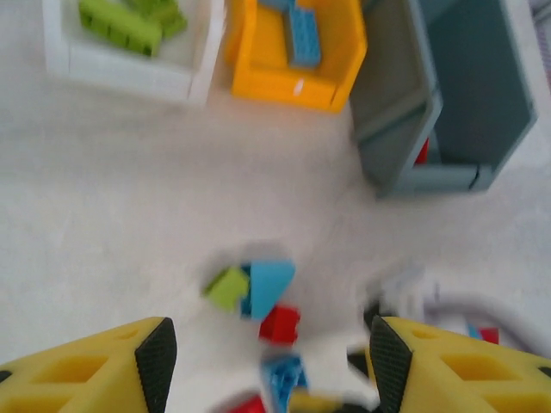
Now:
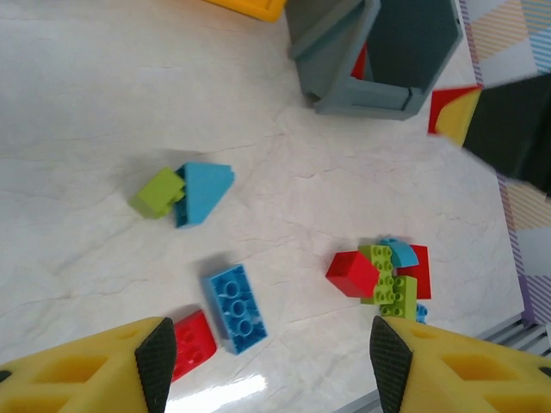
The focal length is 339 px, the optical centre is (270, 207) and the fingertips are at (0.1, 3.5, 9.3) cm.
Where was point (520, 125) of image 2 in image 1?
out of view
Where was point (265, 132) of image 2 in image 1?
[325, 218]
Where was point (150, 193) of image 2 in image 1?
[219, 292]
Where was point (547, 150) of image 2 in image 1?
out of view
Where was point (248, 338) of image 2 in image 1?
out of view
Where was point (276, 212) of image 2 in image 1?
[335, 295]
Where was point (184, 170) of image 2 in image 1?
[250, 268]
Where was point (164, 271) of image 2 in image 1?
[227, 358]
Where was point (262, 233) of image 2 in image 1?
[320, 318]
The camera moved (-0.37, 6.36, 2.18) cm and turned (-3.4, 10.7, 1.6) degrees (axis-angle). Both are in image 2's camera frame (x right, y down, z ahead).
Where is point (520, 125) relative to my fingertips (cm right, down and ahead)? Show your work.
Match in image 1: out of view, so can't triangulate
Estimated depth ≈ 18.1 cm
Right of the camera ≈ 13.5 cm
Down from the camera ≈ -4.5 cm
From the fingertips = (right, down, depth) − fingertips = (13.5, -4.5, 18.1) − (0.1, 3.5, 9.3) = (13.4, -8.0, 8.8) cm
Between the fingers? no
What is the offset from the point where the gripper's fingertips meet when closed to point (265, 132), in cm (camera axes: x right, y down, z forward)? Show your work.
Match in image 1: (325, 218)
Lens distortion: small
With the camera's turn undone = (325, 218) rotated by (3.4, -10.7, -1.6) degrees = (261, 197)
Parallax in y = 197 − 132 = 65 px
Pixels from centre = 197 − 207 = -10 px
Depth = (focal length × move down − pixels from centre × move ahead) / parallax = (339 × 6.36 − (-10) × 2.18) / 65 = (2156.04 − (-21.8)) / 65 = 2177.84 / 65 = 33.5 cm
Right of the camera = (x − centre x) × depth / focal length = (265 − 270) × 33.5 / 339 = -0.5 cm
Down from the camera = (y − centre y) × depth / focal length = (132 − 207) × 33.5 / 339 = -7.4 cm
From the fingertips = (right, down, depth) − fingertips = (-0.5, -7.4, 33.5) − (0.1, 3.5, 9.3) = (-0.6, -10.9, 24.2) cm
Between the fingers? no
